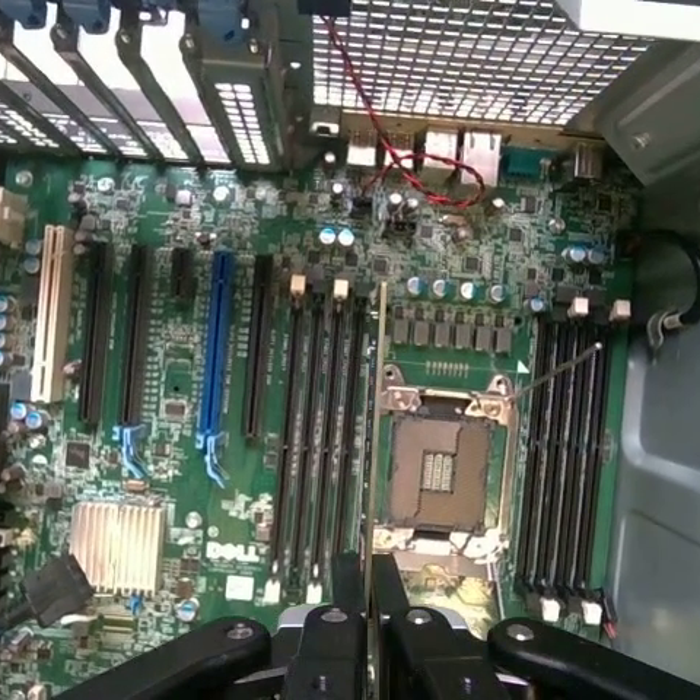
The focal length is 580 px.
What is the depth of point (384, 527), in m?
0.29
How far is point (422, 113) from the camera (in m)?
0.25
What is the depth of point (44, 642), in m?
0.29
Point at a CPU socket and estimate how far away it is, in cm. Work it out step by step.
Location: (445, 467)
Opposite edges: (434, 564), (448, 390)
Apparent size = √((448 - 434)² + (564 - 390)²) = 175 px
Actual size ≈ 8.6 cm
Distance from the camera = focal length × actual size / apparent size = 580 × 8.6 / 175 = 28.5 cm
